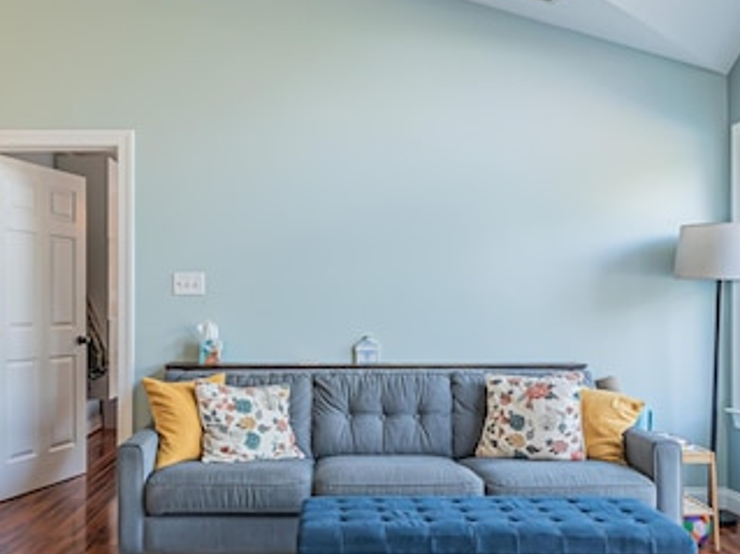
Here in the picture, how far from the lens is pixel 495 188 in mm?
4080

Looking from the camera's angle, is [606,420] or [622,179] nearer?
[606,420]

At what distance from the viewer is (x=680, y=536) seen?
222 centimetres

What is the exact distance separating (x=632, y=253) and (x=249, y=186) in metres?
2.15

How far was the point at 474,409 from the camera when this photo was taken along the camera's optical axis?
3539mm

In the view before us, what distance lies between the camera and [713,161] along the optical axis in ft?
13.8

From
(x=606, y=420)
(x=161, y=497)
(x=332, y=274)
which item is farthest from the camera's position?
(x=332, y=274)

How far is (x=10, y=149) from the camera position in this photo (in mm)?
3885

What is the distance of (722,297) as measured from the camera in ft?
13.6

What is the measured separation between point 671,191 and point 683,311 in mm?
672

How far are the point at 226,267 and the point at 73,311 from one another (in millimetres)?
1387

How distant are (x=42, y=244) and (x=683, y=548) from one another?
3796mm

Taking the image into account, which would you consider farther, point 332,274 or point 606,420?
point 332,274

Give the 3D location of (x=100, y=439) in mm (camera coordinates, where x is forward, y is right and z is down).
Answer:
(5861, -2287, 1380)

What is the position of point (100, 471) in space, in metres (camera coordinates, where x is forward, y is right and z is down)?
(4.70, -1.84, 1.33)

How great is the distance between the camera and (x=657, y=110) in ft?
13.7

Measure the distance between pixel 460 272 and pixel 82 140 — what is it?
7.21ft

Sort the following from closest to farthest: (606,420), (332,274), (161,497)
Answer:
(161,497), (606,420), (332,274)

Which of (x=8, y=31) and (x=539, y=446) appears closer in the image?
(x=539, y=446)

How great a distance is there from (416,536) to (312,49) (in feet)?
9.13

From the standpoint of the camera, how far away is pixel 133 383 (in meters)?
3.80

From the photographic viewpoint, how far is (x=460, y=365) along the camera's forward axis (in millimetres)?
3971

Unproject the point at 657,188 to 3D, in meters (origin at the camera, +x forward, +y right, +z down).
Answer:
(4.17, 1.58, -0.48)
